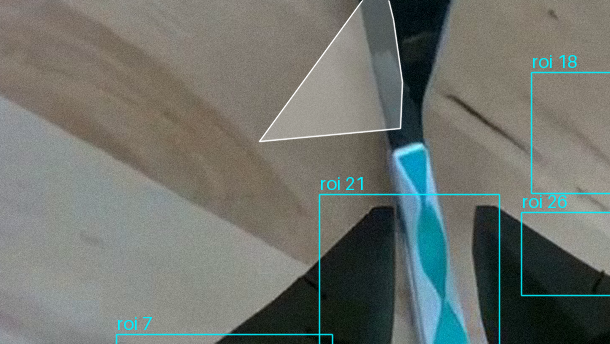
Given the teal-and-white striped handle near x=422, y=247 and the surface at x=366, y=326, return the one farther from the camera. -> teal-and-white striped handle near x=422, y=247
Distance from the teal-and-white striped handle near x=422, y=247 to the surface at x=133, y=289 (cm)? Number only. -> 5.9
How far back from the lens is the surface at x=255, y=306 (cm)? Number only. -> 12.0
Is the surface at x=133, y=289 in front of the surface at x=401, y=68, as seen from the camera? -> no
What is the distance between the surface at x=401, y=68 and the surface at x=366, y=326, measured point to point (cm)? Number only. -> 4.3
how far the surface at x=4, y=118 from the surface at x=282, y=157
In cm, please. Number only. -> 4.6
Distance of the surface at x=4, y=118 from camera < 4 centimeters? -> no
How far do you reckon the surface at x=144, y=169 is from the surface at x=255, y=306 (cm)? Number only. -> 3.7
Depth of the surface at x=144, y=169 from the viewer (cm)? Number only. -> 10.4
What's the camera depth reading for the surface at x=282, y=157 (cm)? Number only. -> 10.1
